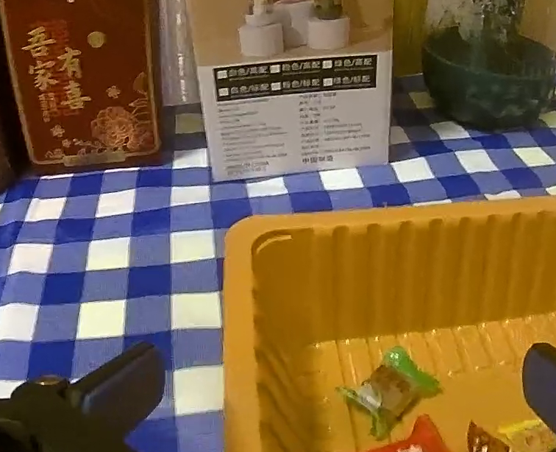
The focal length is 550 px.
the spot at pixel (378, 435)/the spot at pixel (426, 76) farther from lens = The spot at pixel (426, 76).
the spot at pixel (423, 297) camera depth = 27.2 cm.
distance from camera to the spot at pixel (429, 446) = 20.2 cm.
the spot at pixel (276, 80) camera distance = 35.7 cm.
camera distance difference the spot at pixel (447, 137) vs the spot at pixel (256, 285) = 20.4 cm.
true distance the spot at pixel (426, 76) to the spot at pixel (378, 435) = 32.8 cm.
